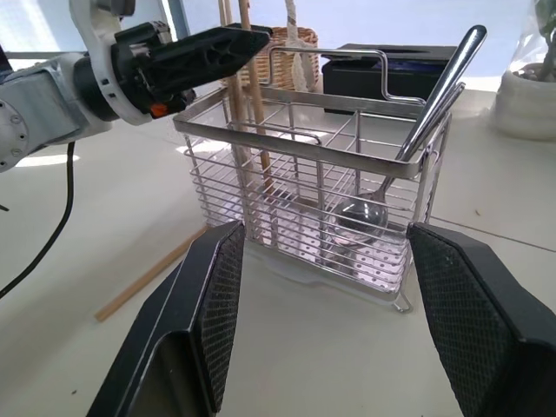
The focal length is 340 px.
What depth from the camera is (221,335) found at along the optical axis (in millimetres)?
70

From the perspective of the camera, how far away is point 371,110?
257 millimetres

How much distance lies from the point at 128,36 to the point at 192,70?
0.164 ft

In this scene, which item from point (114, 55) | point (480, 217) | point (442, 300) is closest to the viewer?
point (442, 300)

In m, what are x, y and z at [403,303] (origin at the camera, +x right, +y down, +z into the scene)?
(0.107, 0.078, 0.282)

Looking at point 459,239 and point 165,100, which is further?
point 165,100

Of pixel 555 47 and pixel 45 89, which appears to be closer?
pixel 45 89

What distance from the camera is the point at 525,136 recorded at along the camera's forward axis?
0.469 meters

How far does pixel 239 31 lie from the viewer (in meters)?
0.225

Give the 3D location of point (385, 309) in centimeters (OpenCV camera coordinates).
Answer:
(9.1, 8.2, 27.9)

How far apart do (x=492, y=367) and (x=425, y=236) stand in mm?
38

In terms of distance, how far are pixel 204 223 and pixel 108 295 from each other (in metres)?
0.124

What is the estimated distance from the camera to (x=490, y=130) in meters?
0.499

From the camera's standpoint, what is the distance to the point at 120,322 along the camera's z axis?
300 mm

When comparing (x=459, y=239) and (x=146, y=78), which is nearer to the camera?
(x=459, y=239)

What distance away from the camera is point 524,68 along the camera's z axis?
0.472 metres

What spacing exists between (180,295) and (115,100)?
8.93 inches

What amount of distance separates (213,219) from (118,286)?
0.382 ft

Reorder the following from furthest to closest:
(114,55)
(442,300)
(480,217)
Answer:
(480,217) > (114,55) > (442,300)

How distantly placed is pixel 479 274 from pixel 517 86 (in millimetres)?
507

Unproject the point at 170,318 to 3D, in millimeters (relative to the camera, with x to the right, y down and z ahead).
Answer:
(-18, 19, 60)

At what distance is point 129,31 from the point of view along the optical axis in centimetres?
23.5

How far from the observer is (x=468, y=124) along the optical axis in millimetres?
520
